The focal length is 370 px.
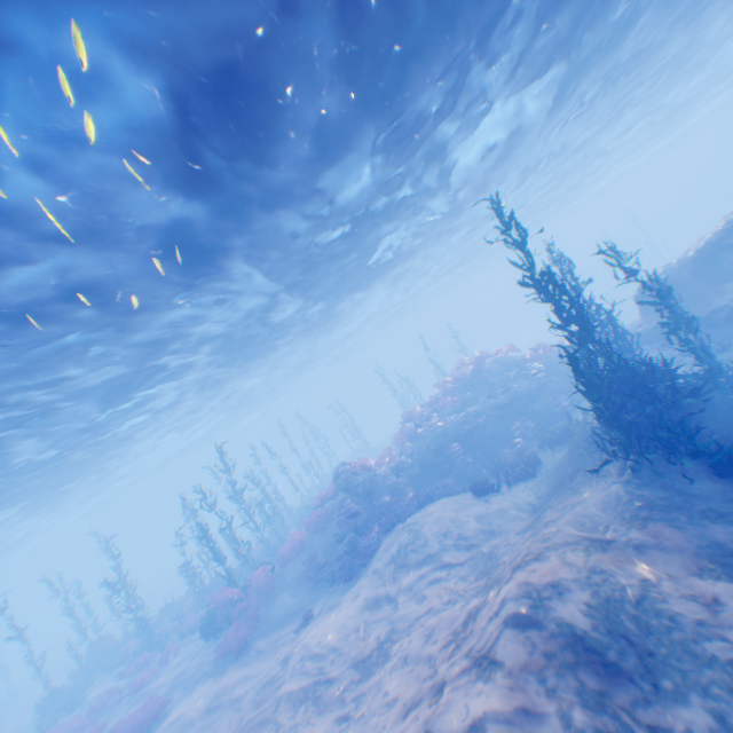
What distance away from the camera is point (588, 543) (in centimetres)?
595

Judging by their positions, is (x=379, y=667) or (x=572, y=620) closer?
(x=572, y=620)

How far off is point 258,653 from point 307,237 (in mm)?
16133

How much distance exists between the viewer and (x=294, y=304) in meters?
21.2

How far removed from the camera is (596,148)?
94.2ft

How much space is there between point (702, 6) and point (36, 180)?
85.9ft

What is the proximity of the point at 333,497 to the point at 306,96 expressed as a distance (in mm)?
17247

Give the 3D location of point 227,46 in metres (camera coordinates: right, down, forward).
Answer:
(-2.45, -5.65, 6.46)

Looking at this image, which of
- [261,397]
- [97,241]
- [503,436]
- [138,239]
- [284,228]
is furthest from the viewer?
[261,397]

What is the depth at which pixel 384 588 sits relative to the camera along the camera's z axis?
36.2 feet

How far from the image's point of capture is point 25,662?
47781 millimetres

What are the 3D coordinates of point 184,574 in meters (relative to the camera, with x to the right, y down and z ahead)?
(-12.68, 14.52, 25.59)

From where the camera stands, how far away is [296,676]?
30.7 ft

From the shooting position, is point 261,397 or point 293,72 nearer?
point 293,72

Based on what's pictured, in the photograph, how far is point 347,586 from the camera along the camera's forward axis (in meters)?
13.4

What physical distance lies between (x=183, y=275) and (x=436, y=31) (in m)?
9.83

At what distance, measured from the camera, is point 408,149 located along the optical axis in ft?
42.7

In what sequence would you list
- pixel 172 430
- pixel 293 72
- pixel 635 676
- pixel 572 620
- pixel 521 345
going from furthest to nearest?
pixel 521 345 > pixel 172 430 > pixel 293 72 > pixel 572 620 > pixel 635 676

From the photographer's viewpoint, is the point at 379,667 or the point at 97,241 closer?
the point at 379,667

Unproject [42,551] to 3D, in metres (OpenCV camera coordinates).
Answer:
(-57.05, 32.62, 64.62)

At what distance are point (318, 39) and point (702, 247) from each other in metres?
17.5

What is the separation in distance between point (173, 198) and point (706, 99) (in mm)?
51998

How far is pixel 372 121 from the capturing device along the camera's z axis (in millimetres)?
10555
